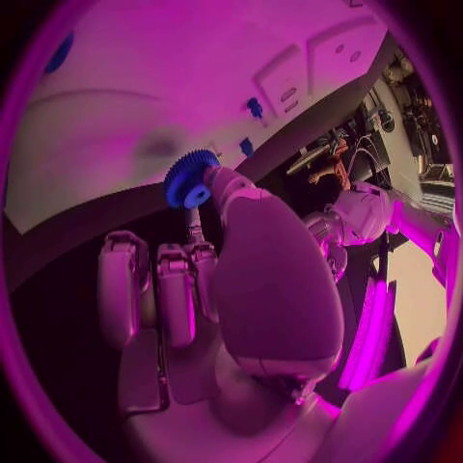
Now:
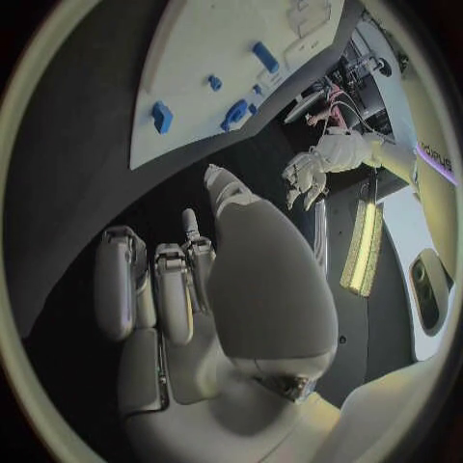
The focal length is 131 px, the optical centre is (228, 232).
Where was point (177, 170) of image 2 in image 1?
[123, 220]
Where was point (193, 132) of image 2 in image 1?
[118, 169]
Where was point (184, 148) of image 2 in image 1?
[116, 193]
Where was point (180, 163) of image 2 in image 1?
[124, 213]
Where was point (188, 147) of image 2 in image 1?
[125, 192]
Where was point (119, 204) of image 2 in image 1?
[34, 257]
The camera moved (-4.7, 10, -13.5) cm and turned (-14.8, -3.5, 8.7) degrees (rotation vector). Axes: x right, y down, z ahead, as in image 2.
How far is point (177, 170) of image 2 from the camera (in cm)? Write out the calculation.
Same point in image 1: (123, 220)
Lens distortion: too large to triangulate
Depth by eye ≈ 34.1 cm
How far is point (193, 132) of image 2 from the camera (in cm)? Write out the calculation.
Same point in image 1: (118, 169)
Lens distortion: too large to triangulate
Depth by eye ≈ 23.0 cm
